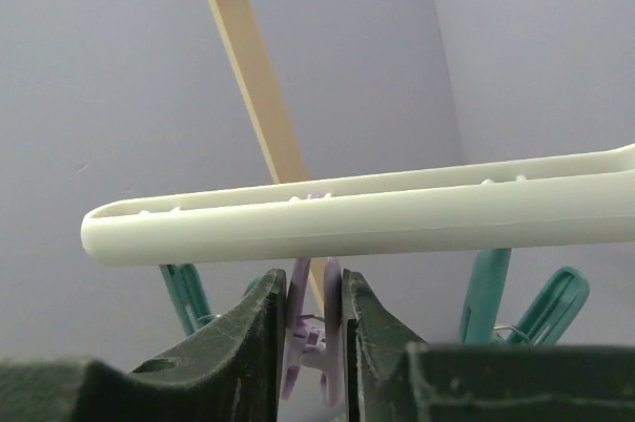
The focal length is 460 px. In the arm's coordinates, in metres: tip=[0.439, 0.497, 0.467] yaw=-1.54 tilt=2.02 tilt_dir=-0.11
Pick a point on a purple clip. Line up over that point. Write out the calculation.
Purple clip: at (307, 356)
Spot straight below the gripper: (317, 280)
Gap right in the image ≈ -0.008 m
Gap up in the image ≈ -0.014 m
Image right, in the arm's axes = (cos(yaw), sin(yaw)) = (cos(-1.54), sin(-1.54)) = (0.031, -1.000)
Image up, in the arm's axes = (-sin(yaw), cos(yaw)) = (1.000, 0.031)
Move = gap right × image right + gap up × image up = -0.008 × (0.031, -1.000) + (-0.014) × (1.000, 0.031) = (-0.014, 0.008) m
Goal = tip + move = (0.439, 0.497) + (-0.014, 0.008) = (0.425, 0.505) m
Distance to move = √((-0.014)² + 0.008²) = 0.016 m
Already lined up (within 0.02 m)? 0.016 < 0.02, so yes
